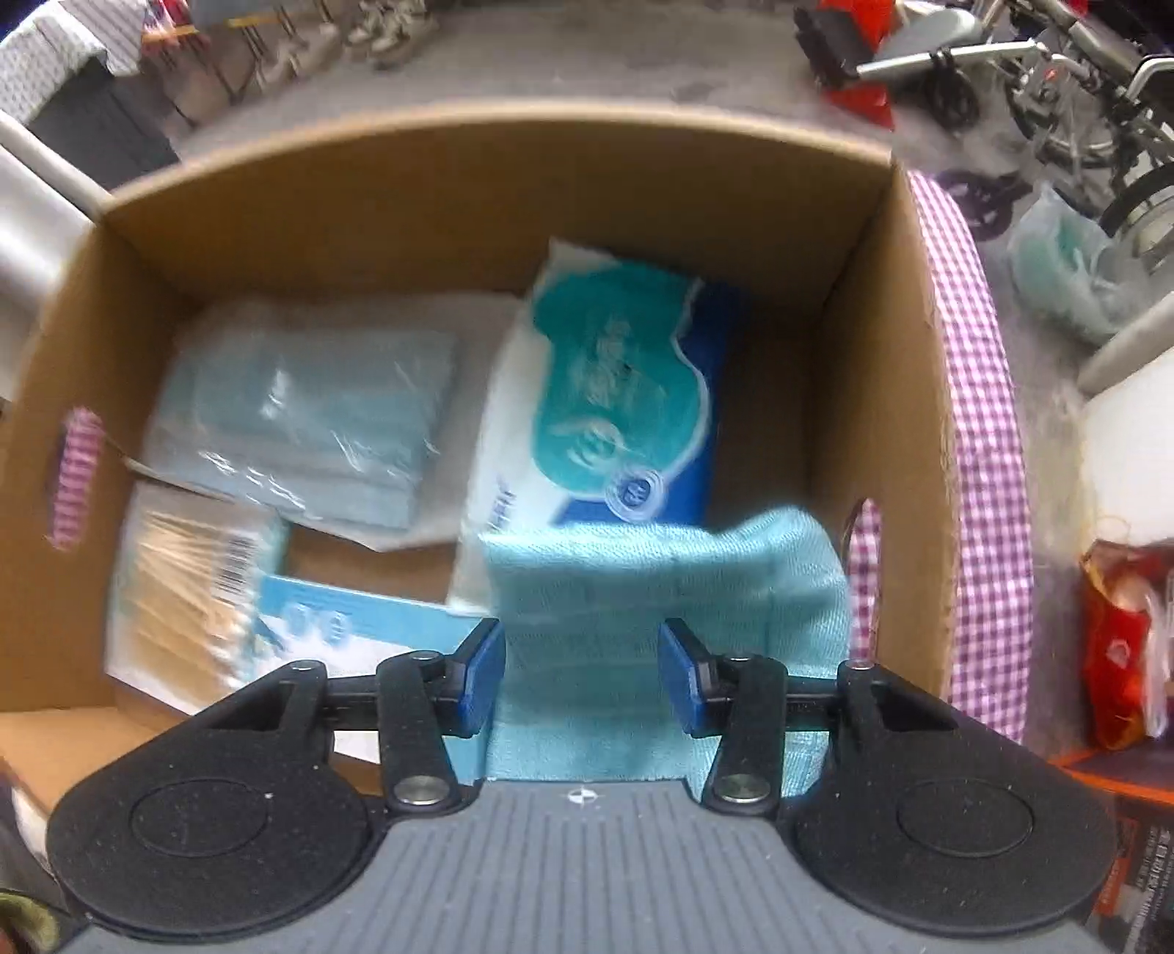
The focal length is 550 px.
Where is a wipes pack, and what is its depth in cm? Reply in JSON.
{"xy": [596, 425], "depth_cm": 18.9}
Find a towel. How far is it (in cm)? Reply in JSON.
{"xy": [580, 594], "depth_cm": 16.3}
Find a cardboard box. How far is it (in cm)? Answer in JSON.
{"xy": [438, 197], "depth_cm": 17.1}
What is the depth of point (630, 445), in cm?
18.6
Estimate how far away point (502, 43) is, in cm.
94.7
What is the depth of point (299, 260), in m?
0.208
